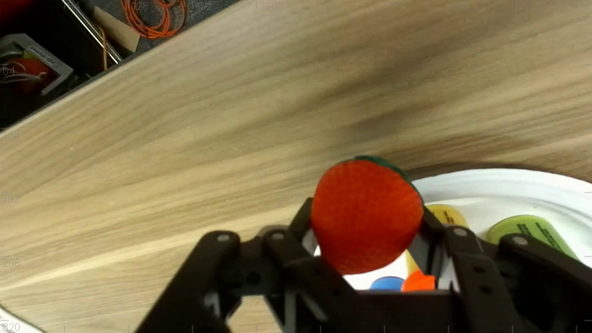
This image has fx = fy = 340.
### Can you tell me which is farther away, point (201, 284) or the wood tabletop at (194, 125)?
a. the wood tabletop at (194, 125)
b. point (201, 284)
a

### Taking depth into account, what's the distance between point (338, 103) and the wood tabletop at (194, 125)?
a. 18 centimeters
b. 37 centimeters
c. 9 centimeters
c

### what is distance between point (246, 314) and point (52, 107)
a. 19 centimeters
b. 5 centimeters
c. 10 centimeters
a

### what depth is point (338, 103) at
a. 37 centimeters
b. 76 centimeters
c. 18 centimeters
c

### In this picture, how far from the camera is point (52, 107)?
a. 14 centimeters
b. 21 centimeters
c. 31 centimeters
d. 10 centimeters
b

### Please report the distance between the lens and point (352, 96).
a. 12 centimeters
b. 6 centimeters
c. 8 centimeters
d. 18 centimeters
d

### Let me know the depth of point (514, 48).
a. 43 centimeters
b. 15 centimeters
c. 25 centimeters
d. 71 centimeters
b

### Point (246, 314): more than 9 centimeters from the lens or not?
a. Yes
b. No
a

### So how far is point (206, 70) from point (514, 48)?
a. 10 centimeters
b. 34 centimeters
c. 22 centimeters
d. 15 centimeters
d

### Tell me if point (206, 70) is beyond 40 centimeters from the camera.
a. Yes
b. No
b

